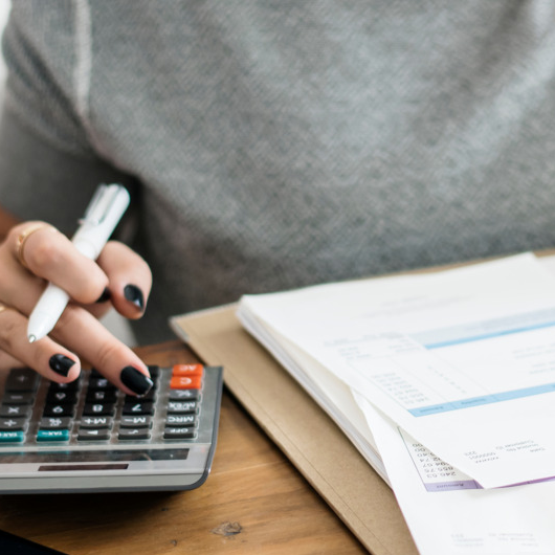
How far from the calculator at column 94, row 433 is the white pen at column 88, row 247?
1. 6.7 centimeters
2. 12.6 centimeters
2
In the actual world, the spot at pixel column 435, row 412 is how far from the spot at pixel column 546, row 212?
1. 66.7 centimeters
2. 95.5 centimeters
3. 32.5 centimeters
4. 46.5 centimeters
3
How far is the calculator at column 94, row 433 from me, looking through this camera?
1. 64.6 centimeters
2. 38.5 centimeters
1
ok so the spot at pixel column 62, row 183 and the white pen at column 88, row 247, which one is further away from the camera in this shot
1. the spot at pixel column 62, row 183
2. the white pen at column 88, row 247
1
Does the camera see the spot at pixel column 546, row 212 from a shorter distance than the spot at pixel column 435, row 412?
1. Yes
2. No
2
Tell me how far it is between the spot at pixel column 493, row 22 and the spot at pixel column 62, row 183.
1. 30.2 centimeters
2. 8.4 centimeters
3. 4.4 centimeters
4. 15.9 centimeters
1
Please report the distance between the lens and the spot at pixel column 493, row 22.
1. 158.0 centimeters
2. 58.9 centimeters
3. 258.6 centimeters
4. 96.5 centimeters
4
